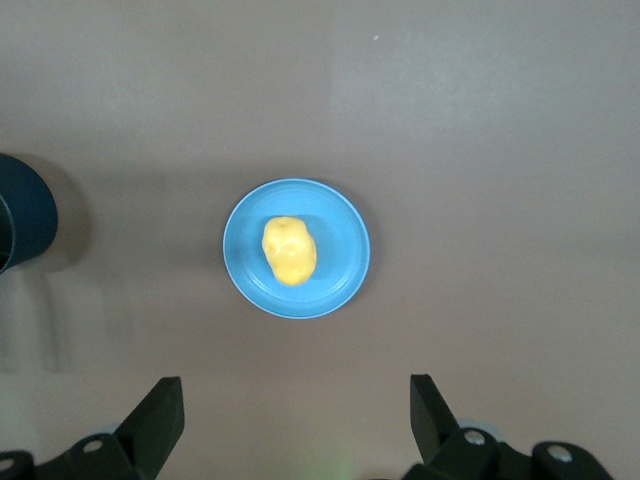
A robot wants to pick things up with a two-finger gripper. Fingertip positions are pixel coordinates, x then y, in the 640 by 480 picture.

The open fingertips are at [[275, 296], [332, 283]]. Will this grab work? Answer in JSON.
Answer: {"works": false, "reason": "misses"}

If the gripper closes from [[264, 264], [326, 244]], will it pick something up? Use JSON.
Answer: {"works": true}

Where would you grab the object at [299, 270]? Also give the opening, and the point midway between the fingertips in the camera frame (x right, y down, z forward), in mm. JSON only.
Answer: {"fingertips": [[264, 258], [321, 236]], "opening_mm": 83, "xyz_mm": [-40, 8, 509]}

